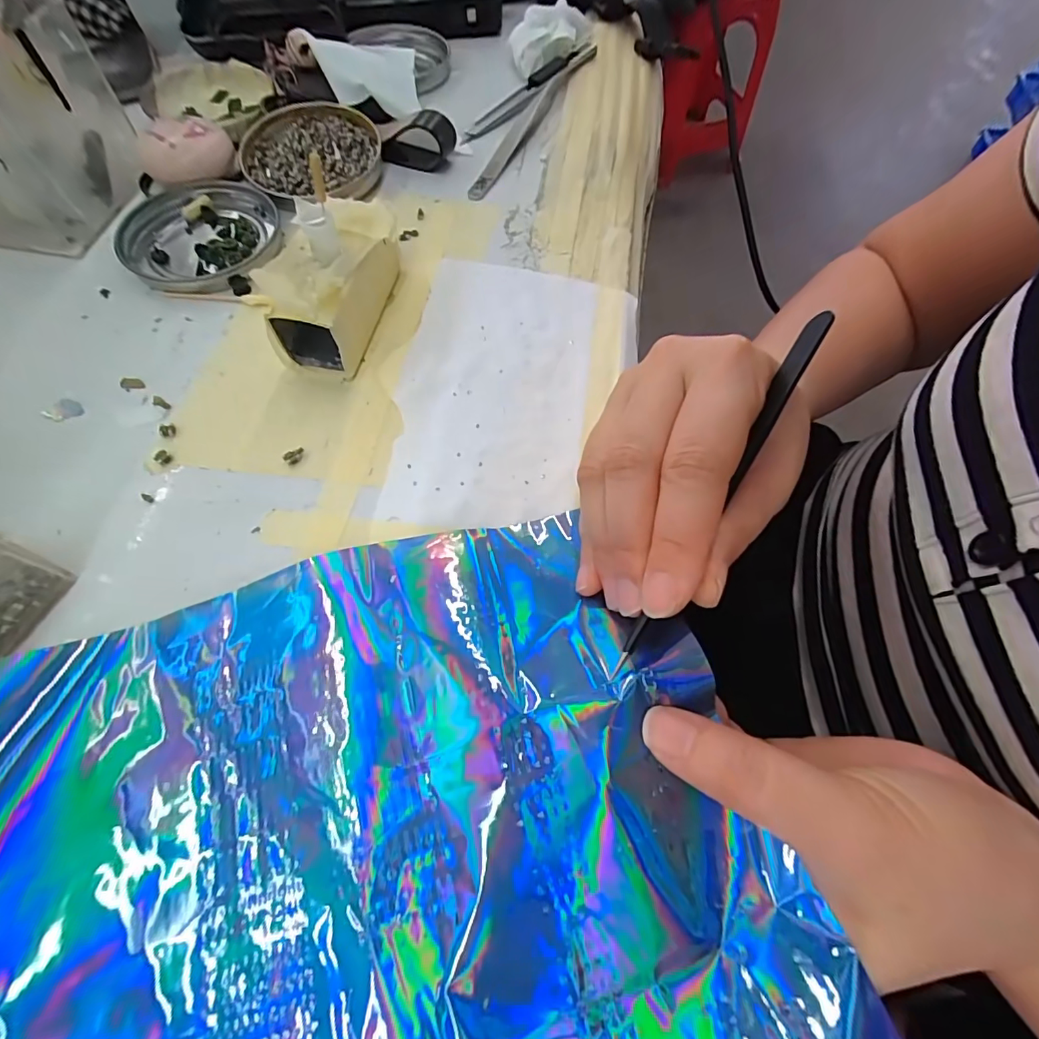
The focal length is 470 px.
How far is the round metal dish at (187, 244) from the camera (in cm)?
25.2
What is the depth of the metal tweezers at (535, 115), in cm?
30.9
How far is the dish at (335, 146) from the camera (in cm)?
28.0
